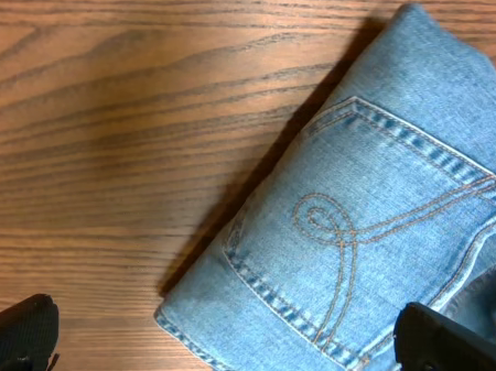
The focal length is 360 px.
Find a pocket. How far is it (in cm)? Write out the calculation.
Location: (366, 221)
Opposite edges: (286, 322), (443, 143)
Size in the image = √((443 - 286)² + (322 - 143)²) = 238 px
Physical size ≈ 12.1 cm
Distance from the camera = focal length × physical size / size in the image = 360 × 12.1 / 238 = 18.3 cm
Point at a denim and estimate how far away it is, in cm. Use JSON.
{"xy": [416, 198], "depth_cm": 17.7}
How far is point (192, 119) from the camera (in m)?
0.210
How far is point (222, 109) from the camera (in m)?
0.209
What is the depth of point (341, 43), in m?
0.199
